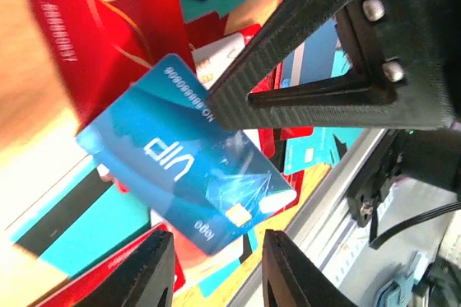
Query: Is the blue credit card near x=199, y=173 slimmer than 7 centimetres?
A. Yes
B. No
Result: A
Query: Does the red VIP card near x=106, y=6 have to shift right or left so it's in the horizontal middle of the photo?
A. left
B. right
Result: B
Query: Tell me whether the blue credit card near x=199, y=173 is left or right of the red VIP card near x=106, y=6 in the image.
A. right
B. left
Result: A
